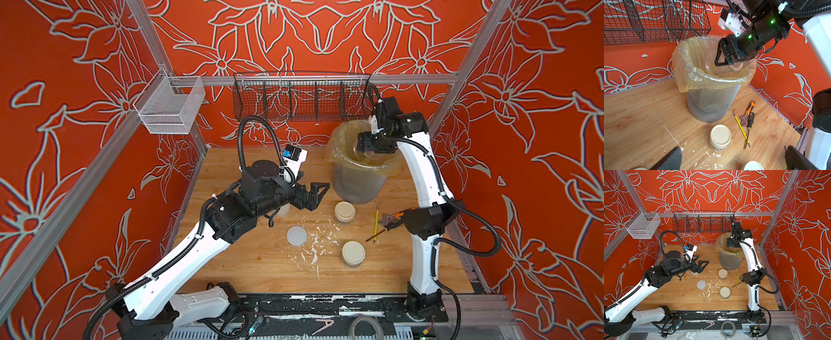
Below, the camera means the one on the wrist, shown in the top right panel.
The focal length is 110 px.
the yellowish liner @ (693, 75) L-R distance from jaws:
10.8 centimetres left.
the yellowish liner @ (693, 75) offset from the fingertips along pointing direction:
22.2 centimetres.
